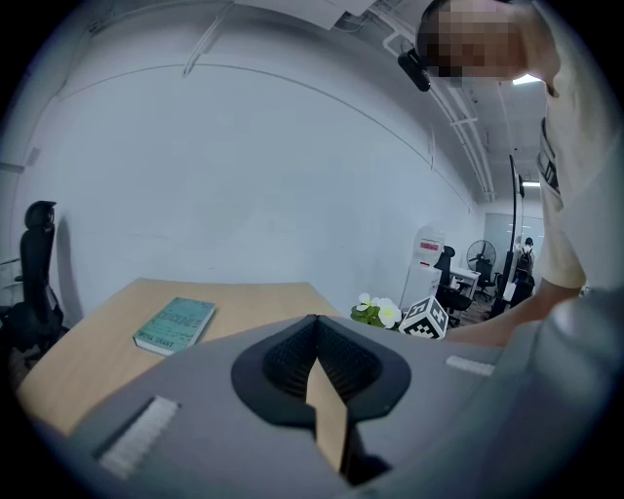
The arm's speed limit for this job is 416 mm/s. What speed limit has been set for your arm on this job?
The arm's speed limit is 416 mm/s.
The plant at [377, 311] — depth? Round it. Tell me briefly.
Estimated at 28 centimetres.
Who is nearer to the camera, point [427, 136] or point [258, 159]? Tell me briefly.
point [258, 159]
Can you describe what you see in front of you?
Beyond my dark gripper jaws is a wooden table with a teal book on it, with white flowers, a cube with black-and-white markers and a person leaning in on the right, in an office with white walls and black chairs.
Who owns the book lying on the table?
I can't tell from the photo who owns it.
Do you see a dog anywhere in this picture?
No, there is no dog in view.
